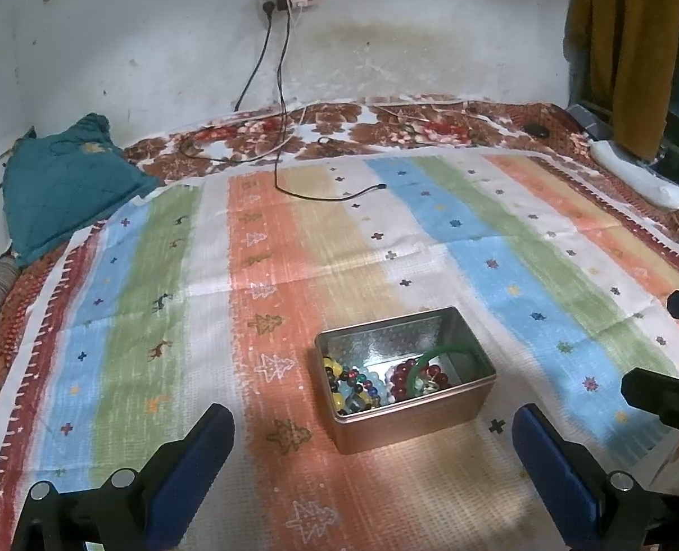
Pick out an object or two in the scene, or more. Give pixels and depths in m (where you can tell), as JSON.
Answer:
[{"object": "teal cushion", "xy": [63, 184]}, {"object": "dark red bead bracelet", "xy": [404, 375]}, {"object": "open metal tin", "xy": [471, 401], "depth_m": 0.265}, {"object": "striped cloth", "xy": [142, 347], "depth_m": 0.373}, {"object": "green bangle", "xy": [443, 355]}, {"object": "black charging cable", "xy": [329, 199]}]

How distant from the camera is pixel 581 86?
1.029m

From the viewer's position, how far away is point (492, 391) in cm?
30.9

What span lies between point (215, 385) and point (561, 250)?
56.6 cm

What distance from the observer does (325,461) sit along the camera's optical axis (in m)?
0.264

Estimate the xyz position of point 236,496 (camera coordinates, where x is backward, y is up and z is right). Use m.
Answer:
(-0.233, -0.178, -0.090)

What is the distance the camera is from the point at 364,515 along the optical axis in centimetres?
22.1

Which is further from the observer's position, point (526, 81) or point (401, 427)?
point (526, 81)

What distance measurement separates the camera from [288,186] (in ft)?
2.261

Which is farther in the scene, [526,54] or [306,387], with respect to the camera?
[526,54]

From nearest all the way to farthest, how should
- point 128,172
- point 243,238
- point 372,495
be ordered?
point 372,495 → point 243,238 → point 128,172

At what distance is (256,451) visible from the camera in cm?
26.8

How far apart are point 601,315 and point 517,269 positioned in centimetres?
14.7

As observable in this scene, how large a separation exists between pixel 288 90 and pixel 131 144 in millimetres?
545

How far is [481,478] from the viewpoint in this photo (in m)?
0.235

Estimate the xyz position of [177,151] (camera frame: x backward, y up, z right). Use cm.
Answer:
(-88.3, 36.6, -47.1)

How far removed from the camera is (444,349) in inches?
13.28

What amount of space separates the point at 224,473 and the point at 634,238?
847mm
